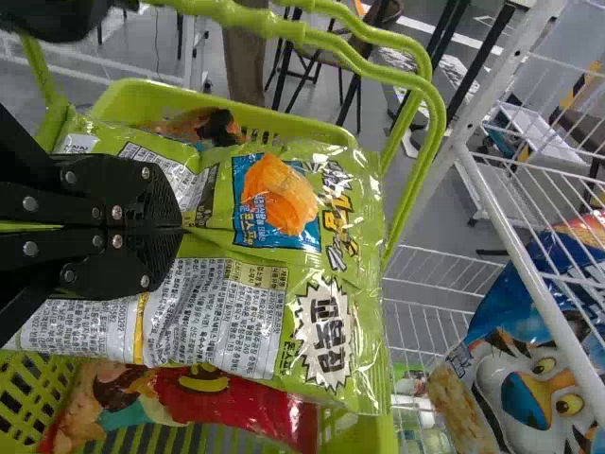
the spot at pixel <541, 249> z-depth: 38.7 cm
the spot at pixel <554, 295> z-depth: 37.1 cm
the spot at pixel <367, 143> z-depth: 229.2 cm
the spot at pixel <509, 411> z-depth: 37.9 cm
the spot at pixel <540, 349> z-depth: 37.9 cm
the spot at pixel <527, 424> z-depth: 36.3 cm
